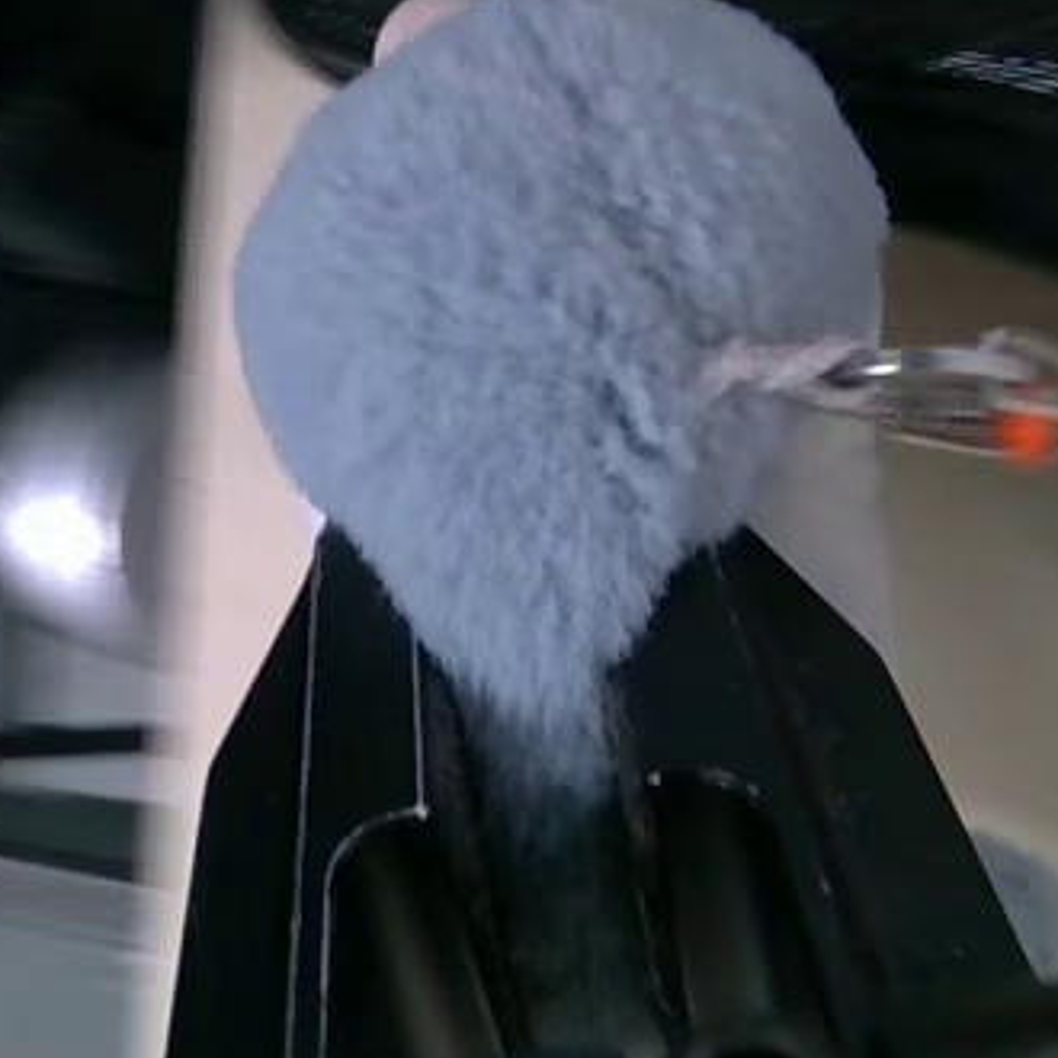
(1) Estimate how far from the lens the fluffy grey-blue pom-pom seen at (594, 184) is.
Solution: Somewhere near 71 mm.
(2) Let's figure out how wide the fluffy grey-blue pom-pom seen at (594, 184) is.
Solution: 33 mm, roughly.
